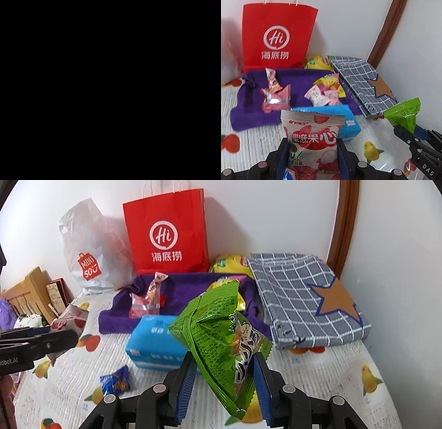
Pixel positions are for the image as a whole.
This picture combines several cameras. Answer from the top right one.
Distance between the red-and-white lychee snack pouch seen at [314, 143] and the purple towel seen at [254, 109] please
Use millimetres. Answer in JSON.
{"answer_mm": 249}
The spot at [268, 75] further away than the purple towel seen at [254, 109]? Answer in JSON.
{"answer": true}
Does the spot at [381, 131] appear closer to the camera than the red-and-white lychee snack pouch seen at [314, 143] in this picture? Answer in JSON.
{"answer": false}
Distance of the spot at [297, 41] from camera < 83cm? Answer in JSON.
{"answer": true}
